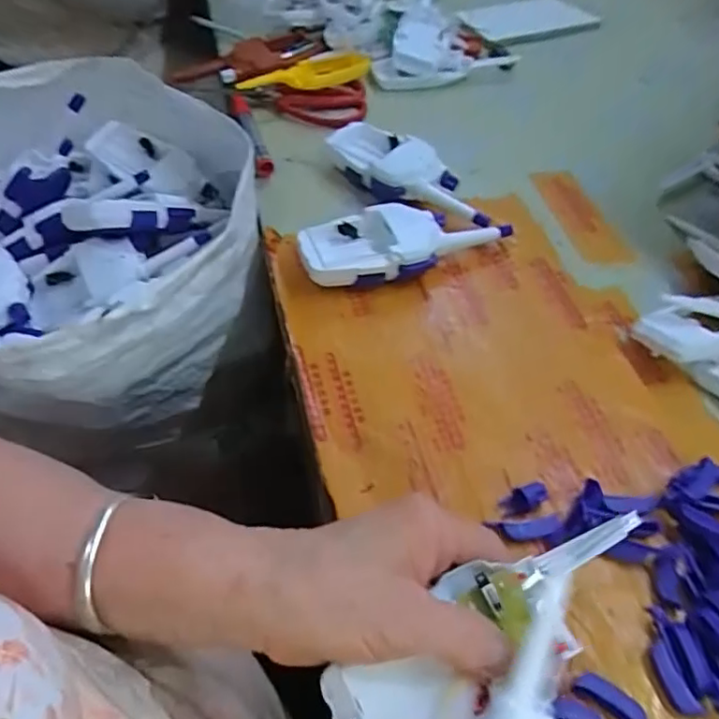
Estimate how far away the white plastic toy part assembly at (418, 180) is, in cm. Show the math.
Opposite edges: (326, 138), (490, 223)
Real span ≈ 15.9 cm
Span in the image = √((490 − 326)² + (223 − 138)²) = 185 px
Focal length ≈ 590 px
Distance from the camera = focal length × real span ÷ span in the image = 590 × 15.9 ÷ 185 = 50.7 cm
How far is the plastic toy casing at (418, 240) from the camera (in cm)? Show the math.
Opposite edges: (308, 276), (511, 226)
Real span ≈ 16.4 cm
Span in the image = √((511 − 308)² + (276 − 226)²) = 209 px
Distance from the camera = focal length × real span ÷ span in the image = 590 × 16.4 ÷ 209 = 46.3 cm
